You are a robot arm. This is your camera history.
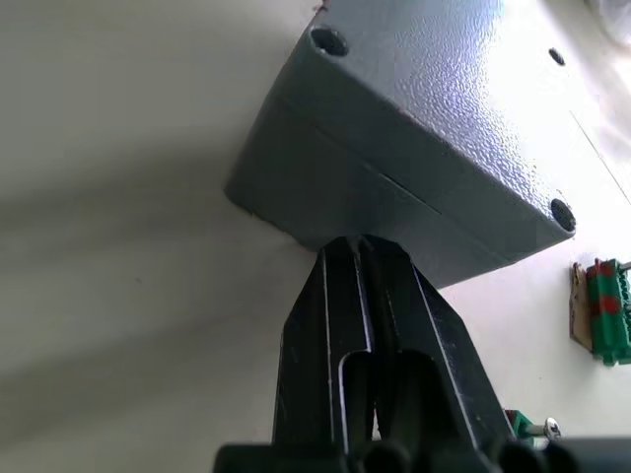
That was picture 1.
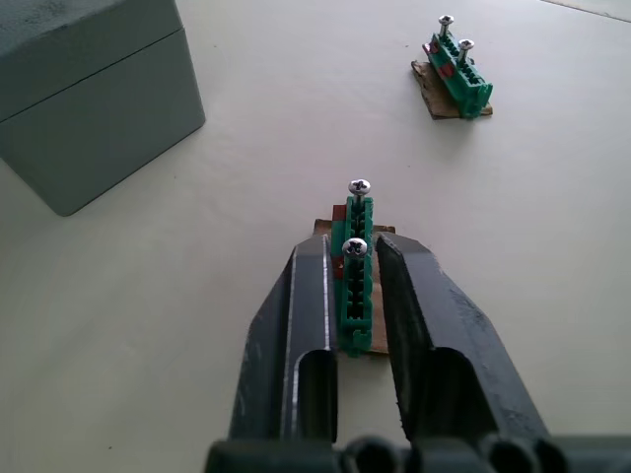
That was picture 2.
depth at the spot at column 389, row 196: 13.9 centimetres
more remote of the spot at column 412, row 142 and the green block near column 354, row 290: The spot at column 412, row 142
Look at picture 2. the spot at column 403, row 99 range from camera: 17.0 centimetres
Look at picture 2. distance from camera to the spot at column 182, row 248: 12.8 centimetres
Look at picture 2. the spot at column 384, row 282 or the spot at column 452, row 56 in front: The spot at column 384, row 282
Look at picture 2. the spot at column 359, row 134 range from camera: 15.8 centimetres
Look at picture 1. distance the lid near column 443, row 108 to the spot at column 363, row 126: 1.8 centimetres
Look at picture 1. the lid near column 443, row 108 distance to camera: 7.7 centimetres
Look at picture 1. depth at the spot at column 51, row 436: 7.1 centimetres
